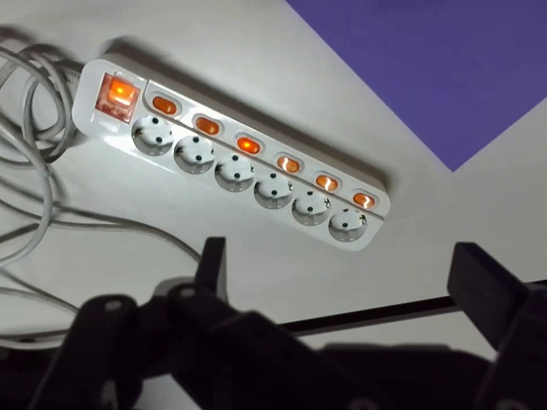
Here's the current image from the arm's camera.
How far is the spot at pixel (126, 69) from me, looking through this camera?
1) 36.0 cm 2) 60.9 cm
1
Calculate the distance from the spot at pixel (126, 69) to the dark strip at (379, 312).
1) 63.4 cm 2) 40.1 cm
2
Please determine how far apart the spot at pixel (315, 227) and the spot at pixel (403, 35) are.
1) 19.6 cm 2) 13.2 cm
1
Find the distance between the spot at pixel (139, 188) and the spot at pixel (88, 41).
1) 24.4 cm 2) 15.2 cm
2
